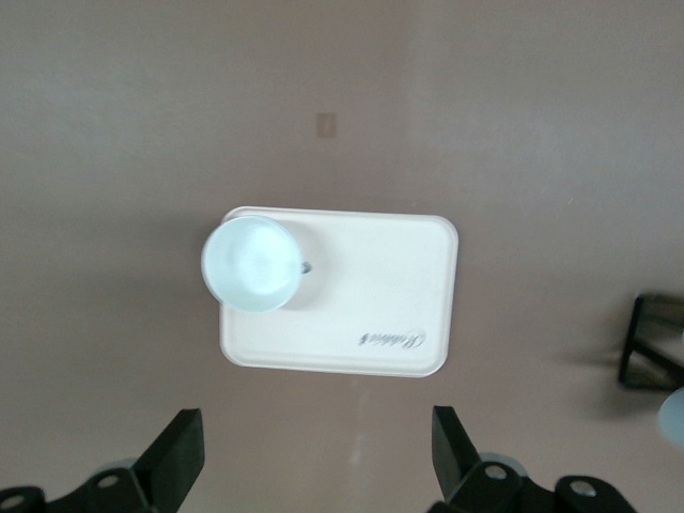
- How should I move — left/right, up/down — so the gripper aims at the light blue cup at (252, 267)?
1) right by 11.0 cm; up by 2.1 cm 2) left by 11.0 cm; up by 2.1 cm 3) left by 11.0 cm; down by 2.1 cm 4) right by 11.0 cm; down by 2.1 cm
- 2
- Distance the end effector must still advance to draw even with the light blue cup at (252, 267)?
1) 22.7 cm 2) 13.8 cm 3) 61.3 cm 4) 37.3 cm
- 4
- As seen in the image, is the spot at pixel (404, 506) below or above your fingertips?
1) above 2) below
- 2
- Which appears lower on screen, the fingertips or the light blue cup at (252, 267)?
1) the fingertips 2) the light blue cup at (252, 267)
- 1
